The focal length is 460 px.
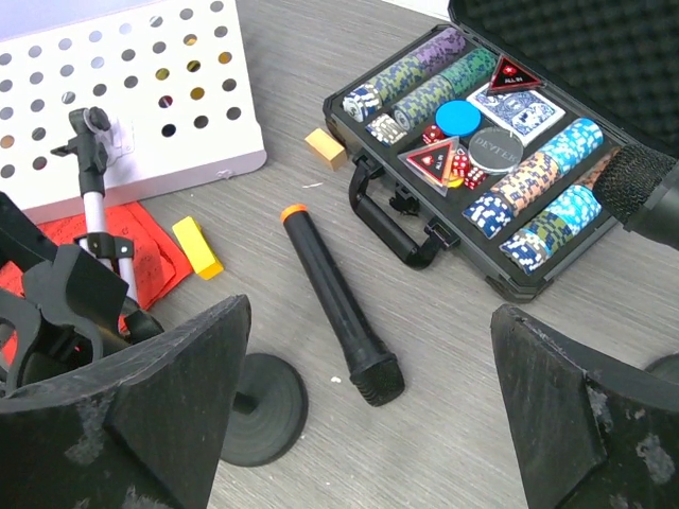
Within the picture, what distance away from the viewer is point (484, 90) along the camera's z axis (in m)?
0.52

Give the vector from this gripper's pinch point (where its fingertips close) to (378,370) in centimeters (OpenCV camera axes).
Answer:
(2.7, 9.0, 27.3)

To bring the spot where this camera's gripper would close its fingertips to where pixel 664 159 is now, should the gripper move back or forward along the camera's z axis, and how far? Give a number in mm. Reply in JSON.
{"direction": "forward", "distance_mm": 91}

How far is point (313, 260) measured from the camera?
0.50 meters

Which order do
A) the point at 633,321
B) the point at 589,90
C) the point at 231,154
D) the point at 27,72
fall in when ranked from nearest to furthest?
the point at 633,321 < the point at 589,90 < the point at 231,154 < the point at 27,72

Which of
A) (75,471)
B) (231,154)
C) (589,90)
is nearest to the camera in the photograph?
(75,471)

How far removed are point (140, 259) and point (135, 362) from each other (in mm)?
519

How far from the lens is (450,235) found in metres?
0.46

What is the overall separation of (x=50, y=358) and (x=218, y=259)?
33.5cm

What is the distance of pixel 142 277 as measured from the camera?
1.842 ft

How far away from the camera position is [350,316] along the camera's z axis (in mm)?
458

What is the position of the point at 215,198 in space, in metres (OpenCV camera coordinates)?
(-0.156, -0.071, 0.600)

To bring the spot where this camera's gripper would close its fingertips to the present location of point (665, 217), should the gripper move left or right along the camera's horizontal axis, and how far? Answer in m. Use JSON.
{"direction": "right", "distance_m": 0.170}

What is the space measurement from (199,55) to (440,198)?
1.255 ft

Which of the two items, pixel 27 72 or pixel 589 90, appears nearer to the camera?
pixel 589 90

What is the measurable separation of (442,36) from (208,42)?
0.31 meters

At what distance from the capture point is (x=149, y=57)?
24.83 inches

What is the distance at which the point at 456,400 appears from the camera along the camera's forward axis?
441mm

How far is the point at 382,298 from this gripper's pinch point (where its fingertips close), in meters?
0.35

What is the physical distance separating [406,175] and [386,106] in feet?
0.33

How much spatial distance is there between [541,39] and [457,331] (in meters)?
0.35

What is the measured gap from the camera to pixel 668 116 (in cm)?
43.0

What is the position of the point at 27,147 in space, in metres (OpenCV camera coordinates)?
(-0.401, -0.137, 0.622)

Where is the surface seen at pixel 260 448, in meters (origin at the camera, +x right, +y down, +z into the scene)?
(-0.074, 0.184, 0.442)

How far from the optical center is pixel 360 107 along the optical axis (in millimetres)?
533

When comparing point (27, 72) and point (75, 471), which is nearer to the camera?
point (75, 471)

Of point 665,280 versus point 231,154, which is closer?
point 665,280
